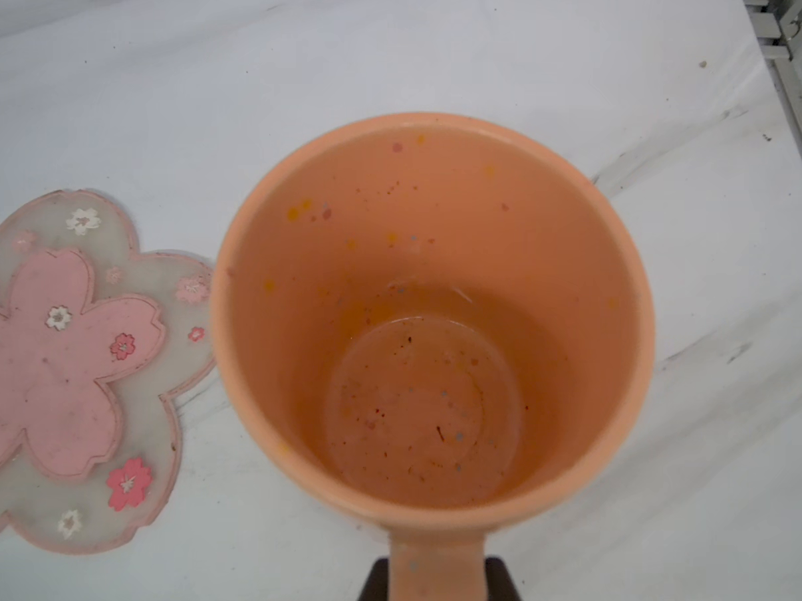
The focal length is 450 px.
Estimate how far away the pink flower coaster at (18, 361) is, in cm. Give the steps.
Physical size: about 14.0 cm
Edge pixels: (19, 209), (29, 539)
Apparent size = sqrt((29 - 19)^2 + (539 - 209)^2) = 330 px
Distance from the camera = focal length * physical size / apparent size = 450 * 14.0 / 330 = 19.1 cm
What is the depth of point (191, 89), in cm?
24.1
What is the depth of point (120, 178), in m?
0.221
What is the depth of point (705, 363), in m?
0.213
